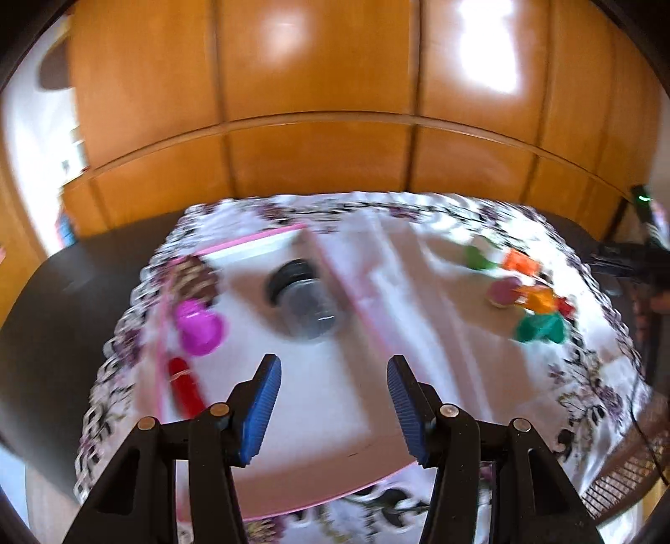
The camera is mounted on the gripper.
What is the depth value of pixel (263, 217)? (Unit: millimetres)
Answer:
around 413 millimetres
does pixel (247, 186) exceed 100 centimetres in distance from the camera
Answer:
no
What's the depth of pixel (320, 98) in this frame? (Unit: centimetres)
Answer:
around 38.3 centimetres
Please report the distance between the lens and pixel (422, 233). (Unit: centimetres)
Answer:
around 38.5 centimetres
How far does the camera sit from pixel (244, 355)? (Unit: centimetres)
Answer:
around 22.7 centimetres
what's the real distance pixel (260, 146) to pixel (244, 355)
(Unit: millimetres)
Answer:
around 414 millimetres
